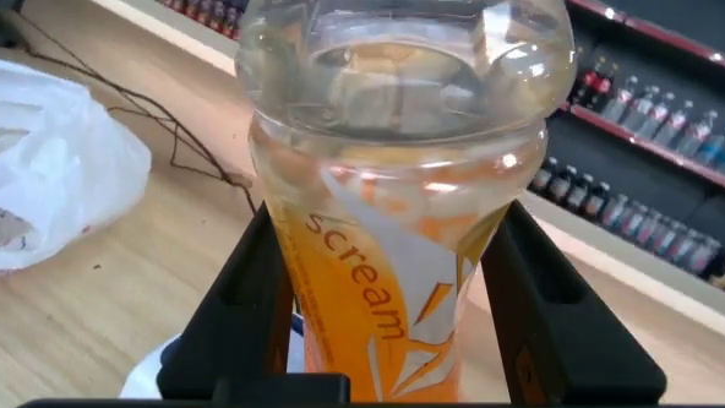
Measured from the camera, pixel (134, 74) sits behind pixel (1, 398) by 42.4 centimeters.
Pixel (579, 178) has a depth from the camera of 177.0 centimeters.
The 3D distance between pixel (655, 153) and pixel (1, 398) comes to 200.4 centimeters.
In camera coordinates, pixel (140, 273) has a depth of 36.7 centimeters.
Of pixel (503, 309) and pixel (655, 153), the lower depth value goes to pixel (503, 309).
